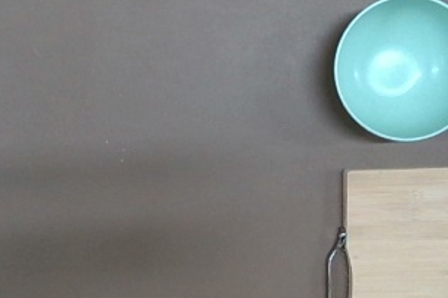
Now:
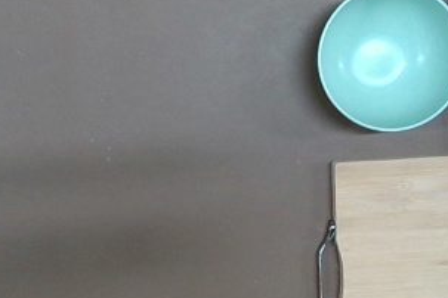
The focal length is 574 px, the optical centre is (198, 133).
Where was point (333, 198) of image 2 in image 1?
[344, 205]
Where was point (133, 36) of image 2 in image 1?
[151, 39]
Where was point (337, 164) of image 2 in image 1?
[349, 172]
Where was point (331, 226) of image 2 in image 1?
[342, 233]
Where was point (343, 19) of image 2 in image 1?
[360, 29]
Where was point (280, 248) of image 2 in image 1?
[290, 254]
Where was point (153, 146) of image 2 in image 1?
[167, 149]
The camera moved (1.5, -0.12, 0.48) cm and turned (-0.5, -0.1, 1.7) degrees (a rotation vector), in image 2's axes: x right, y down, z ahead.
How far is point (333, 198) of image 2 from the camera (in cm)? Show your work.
In image 1: (344, 205)
Lens distortion: small
Corrected for the turn = (344, 205) rotated by (0.5, 0.1, -1.7) degrees = (347, 196)
Disparity in x = 347 - 333 = 14 px
Pixels from centre = 347 - 198 = 149 px
Depth = (focal length * move right - pixels from centre * move ahead) / disparity = (574 * 1.5 - 149 * 0.48) / 14 = (861 - 71.52) / 14 = 789.48 / 14 = 56.4 cm
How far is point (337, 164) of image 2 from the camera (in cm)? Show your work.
In image 1: (349, 172)
Lens distortion: small
Corrected for the turn = (349, 172) rotated by (0.5, 0.1, -1.7) degrees = (351, 162)
Disparity in x = 351 - 337 = 14 px
Pixels from centre = 351 - 198 = 153 px
Depth = (focal length * move right - pixels from centre * move ahead) / disparity = (574 * 1.5 - 153 * 0.48) / 14 = (861 - 73.44) / 14 = 787.56 / 14 = 56.3 cm
